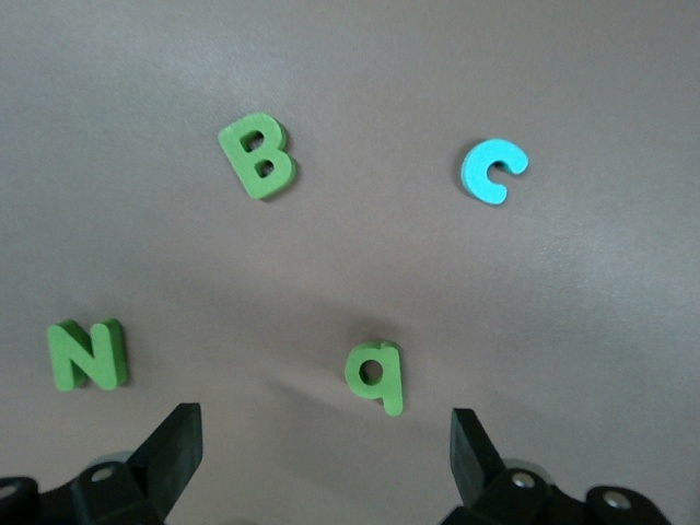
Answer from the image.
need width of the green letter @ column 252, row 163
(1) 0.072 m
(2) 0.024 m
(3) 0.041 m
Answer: 2
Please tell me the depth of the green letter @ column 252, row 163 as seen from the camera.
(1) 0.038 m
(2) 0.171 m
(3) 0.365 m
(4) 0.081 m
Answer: 2
